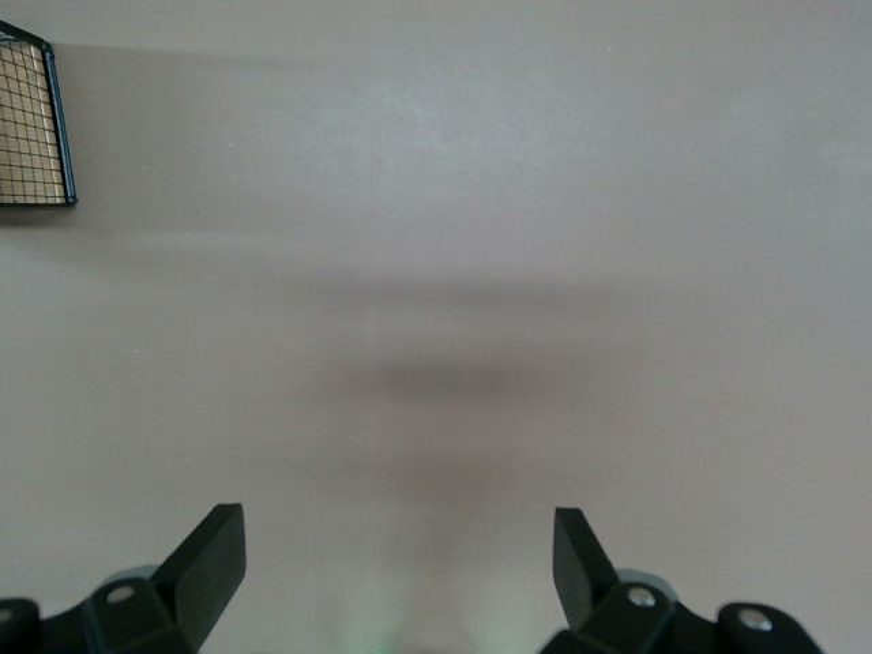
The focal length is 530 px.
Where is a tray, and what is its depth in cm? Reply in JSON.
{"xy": [34, 130], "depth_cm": 51.1}
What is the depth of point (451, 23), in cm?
50.9
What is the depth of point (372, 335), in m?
0.58
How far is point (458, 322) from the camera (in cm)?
58.1
